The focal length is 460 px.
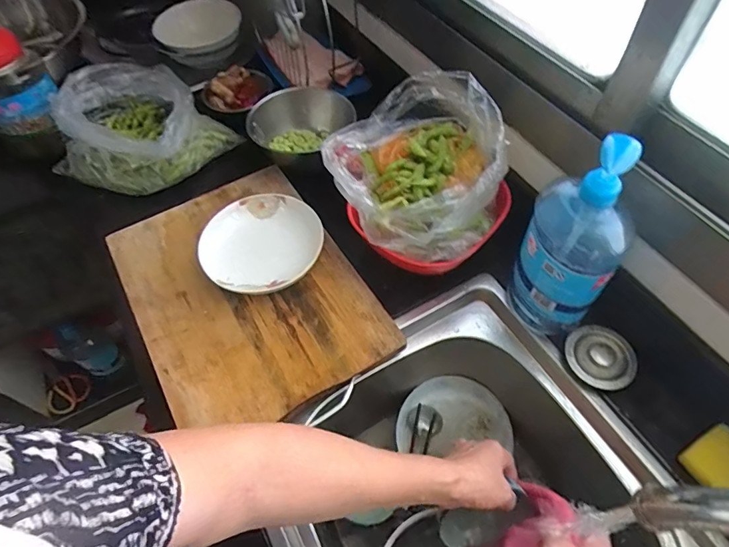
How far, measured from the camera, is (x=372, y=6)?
0.834 m

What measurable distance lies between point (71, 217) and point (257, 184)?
0.404m

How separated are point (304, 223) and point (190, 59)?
0.477 metres

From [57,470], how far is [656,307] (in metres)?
0.604

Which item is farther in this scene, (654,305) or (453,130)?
(453,130)

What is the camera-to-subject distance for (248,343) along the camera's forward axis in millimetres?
606

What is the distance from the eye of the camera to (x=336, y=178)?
0.595 meters

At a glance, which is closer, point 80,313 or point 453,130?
point 453,130

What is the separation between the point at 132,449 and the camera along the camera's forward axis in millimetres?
282

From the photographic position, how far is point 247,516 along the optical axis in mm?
358

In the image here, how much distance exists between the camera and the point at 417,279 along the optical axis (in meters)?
1.087

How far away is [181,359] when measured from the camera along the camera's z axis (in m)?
0.587

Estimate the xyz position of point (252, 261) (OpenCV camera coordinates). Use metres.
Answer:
(-0.154, -0.016, 0.634)

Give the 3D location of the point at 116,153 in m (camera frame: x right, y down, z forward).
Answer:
(-0.382, -0.186, 0.719)

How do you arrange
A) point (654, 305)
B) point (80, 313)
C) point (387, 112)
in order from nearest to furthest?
point (654, 305) → point (387, 112) → point (80, 313)

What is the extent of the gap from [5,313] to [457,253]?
948 mm

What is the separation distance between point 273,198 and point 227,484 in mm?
455

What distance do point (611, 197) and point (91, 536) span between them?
1.598ft

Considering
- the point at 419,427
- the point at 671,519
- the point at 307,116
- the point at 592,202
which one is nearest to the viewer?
the point at 671,519

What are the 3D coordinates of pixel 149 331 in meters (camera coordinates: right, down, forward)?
(-0.277, 0.074, 0.599)

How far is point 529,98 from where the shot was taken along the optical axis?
75.3 cm

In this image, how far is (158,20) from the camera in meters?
0.940

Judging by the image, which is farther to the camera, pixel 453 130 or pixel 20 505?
pixel 453 130
